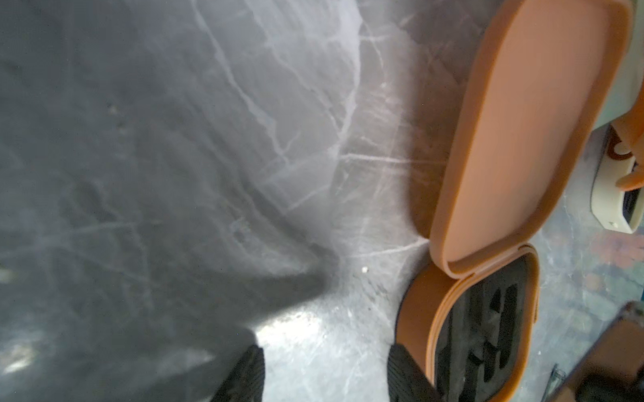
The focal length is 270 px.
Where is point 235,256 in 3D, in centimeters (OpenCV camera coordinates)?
(-2.8, 1.7, 8.8)

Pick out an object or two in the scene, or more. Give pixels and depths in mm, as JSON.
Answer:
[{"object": "case wall", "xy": [416, 325], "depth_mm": 121}]

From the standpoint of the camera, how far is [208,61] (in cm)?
7.5

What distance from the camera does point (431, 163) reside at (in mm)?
122

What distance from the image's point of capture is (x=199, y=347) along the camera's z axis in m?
0.087

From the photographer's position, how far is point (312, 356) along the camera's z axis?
110 millimetres

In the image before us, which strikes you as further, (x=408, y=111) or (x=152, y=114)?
(x=408, y=111)

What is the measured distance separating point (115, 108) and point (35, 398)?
7.1 centimetres

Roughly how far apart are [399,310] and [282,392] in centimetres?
6.3

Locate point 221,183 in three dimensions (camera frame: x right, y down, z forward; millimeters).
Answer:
(-30, -5, 82)

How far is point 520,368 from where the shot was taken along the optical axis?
0.599 feet

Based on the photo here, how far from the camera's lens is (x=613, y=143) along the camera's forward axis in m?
0.237

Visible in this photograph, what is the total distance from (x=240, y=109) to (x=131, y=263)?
5.0cm

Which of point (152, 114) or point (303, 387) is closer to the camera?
point (152, 114)

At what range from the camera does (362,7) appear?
3.65 inches

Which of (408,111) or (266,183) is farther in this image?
(408,111)

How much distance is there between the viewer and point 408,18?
10.2 centimetres

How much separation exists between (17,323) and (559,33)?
0.605 feet
